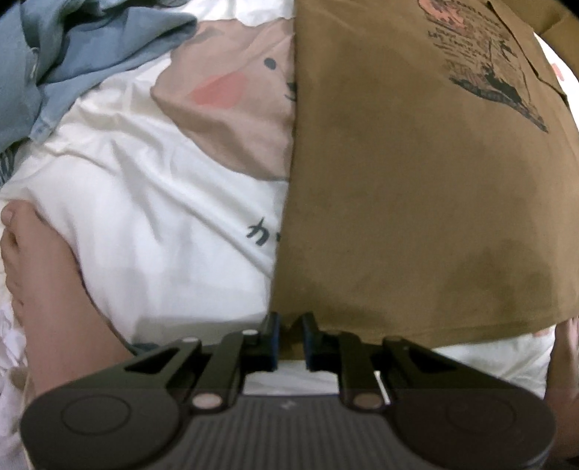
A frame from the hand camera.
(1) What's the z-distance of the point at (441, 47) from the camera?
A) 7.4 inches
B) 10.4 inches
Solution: A)
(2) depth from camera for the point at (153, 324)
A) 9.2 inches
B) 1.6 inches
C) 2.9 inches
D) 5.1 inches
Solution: D)
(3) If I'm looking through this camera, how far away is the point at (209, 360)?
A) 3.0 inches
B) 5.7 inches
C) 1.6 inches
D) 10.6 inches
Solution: A)
